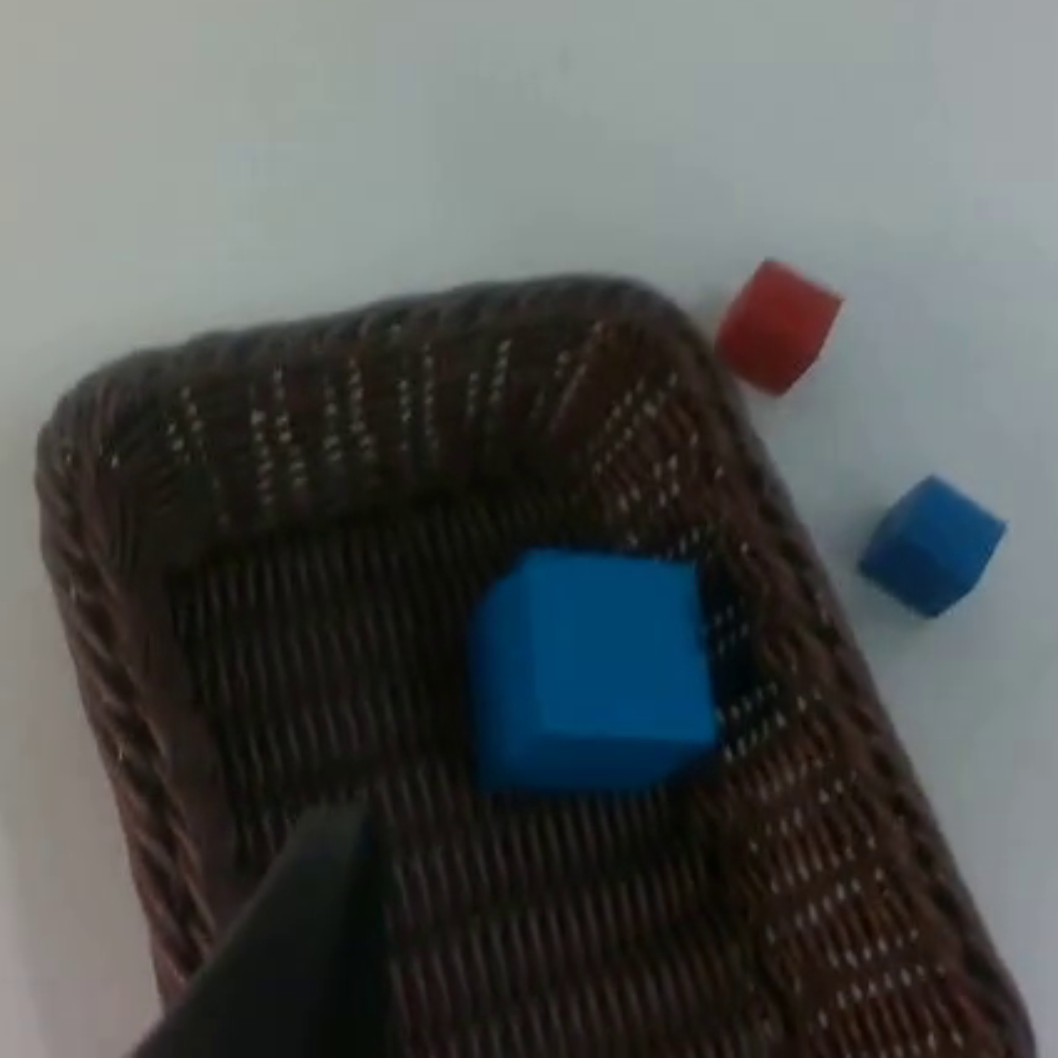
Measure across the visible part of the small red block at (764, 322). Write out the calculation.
Actual size ≈ 3.2 cm
Edge pixels: (734, 304), (817, 353)
Size in the image = √((817 − 734)² + (353 − 304)²) = 96 px
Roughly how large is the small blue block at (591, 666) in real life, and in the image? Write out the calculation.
Actual size ≈ 6.7 cm
Edge pixels: (586, 553), (598, 789)
Size in the image = √((598 − 586)² + (789 − 553)²) = 236 px
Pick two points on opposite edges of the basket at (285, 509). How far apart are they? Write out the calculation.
Actual size ≈ 19.4 cm
Edge pixels: (122, 828), (848, 633)
Size in the image = √((848 − 122)² + (828 − 633)²) = 752 px
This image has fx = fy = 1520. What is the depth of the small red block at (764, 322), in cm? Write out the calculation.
Distance from the camera = focal length × actual size ÷ size in the image = 1520 × 3.2 ÷ 96 = 50.7 cm
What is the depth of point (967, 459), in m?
0.530
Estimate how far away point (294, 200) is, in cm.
51.8
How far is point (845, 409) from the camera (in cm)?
52.9
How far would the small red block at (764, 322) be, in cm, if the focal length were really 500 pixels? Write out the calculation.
Distance from the camera = focal length × actual size ÷ size in the image = 500 × 3.2 ÷ 96 = 16.7 cm
